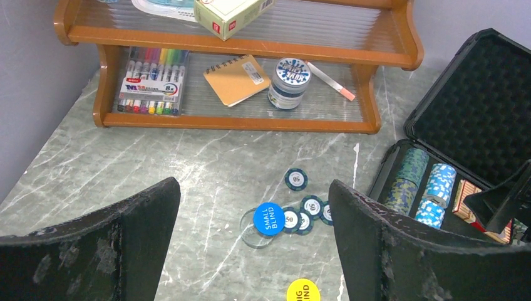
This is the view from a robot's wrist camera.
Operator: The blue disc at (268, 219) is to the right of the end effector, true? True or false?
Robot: True.
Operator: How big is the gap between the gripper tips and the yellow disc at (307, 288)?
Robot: 31.2 cm.
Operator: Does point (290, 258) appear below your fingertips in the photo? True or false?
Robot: True.
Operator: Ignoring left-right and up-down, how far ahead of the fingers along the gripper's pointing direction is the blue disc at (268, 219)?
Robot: 10.2 cm.
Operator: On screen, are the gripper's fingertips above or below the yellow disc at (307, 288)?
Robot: Above.
